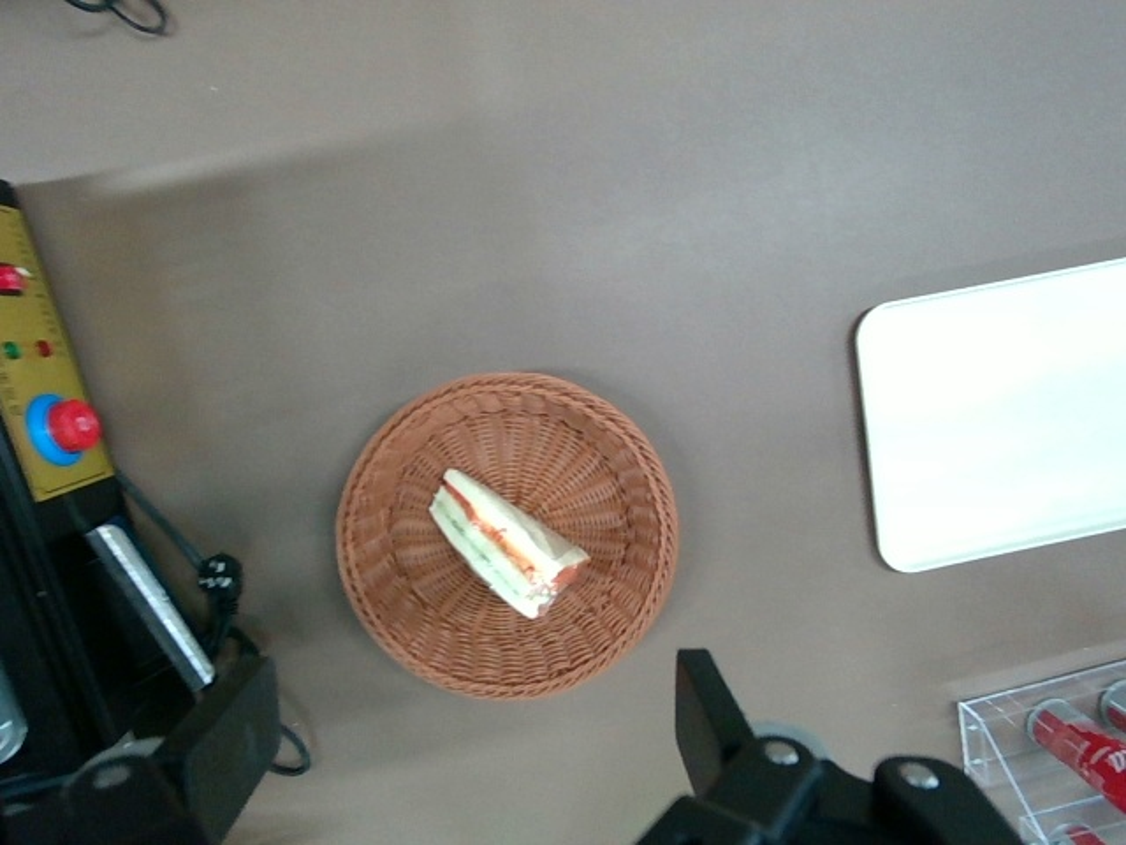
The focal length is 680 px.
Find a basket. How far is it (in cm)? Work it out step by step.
Pixel: (537, 439)
Endpoints: (336, 536), (676, 536)
Apparent size = 676 - 336 = 340 px
Actual size ≈ 29.3 cm
Distance = focal length × actual size / apparent size = 680 × 29.3 / 340 = 58.6 cm
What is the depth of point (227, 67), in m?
0.568
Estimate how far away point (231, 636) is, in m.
0.639
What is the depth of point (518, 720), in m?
0.676
